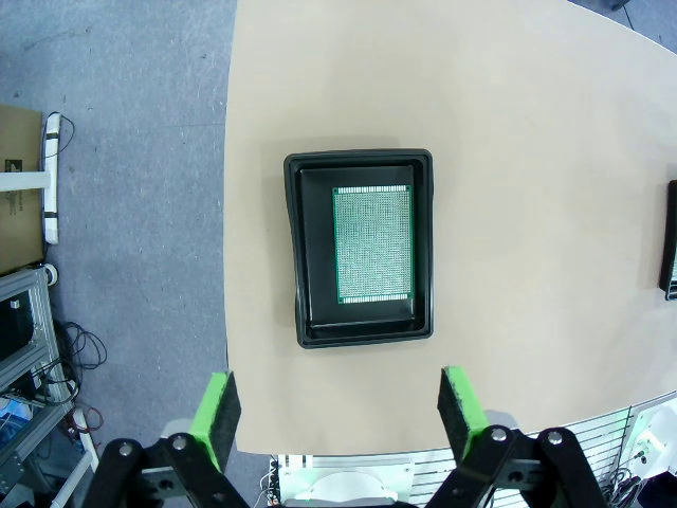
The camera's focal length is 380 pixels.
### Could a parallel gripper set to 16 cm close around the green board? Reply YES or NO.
YES

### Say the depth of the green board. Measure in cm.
38.7

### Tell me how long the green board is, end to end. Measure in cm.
12.0

